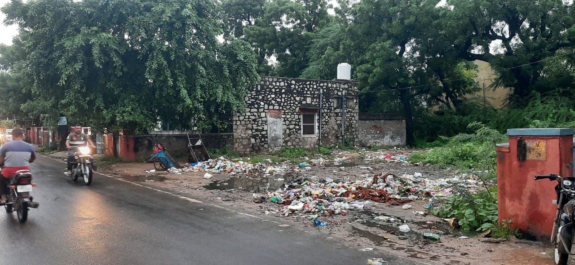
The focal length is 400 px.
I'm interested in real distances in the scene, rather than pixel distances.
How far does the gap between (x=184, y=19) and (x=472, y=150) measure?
453 inches

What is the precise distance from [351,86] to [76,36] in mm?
14756

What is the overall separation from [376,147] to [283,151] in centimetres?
617

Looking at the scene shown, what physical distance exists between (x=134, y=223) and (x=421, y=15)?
71.0 feet

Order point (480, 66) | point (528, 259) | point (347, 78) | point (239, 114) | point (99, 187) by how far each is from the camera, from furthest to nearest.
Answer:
point (480, 66)
point (347, 78)
point (239, 114)
point (99, 187)
point (528, 259)

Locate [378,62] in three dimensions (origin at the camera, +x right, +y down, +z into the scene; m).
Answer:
(5.36, -4.14, 23.61)

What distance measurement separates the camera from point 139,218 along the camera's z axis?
6.95 metres

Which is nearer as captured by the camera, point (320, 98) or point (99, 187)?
point (99, 187)

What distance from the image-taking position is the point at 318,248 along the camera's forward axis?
17.4 feet

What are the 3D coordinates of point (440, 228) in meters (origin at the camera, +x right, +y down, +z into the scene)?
(2.49, 1.57, 6.48)

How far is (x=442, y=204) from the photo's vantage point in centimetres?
809

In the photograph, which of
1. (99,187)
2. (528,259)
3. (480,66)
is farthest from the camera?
(480,66)

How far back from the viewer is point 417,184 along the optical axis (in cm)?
1014

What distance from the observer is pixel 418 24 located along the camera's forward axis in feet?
78.1

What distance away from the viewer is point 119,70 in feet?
46.3

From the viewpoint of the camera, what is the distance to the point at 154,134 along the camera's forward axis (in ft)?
55.7

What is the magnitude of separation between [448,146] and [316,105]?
7.46m

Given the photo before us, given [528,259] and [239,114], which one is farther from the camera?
[239,114]

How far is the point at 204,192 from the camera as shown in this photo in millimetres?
9992

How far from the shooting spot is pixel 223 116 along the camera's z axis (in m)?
19.4

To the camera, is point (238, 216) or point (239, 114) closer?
point (238, 216)

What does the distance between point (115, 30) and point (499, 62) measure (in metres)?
20.1

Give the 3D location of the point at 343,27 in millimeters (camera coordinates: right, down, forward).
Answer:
(3831, -7129, 27078)
